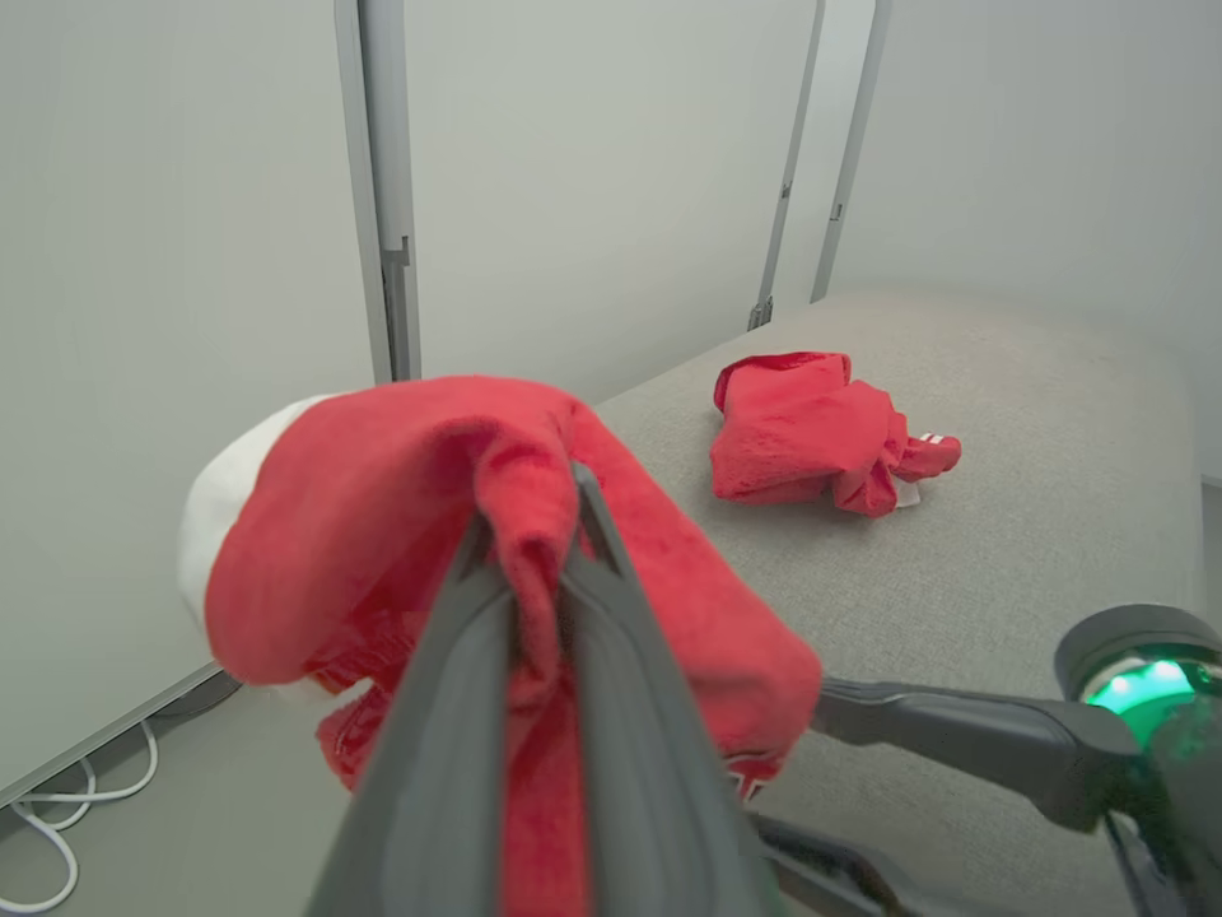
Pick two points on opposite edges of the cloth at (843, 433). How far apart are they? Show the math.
Actual span ~ 18.5 cm
Opposite edges: (725, 421), (960, 446)
Span in pixels = sqrt((960 - 725)**2 + (446 - 421)**2) = 236 px
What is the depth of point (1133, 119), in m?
0.944
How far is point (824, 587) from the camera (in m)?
0.431
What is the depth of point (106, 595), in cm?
58.5
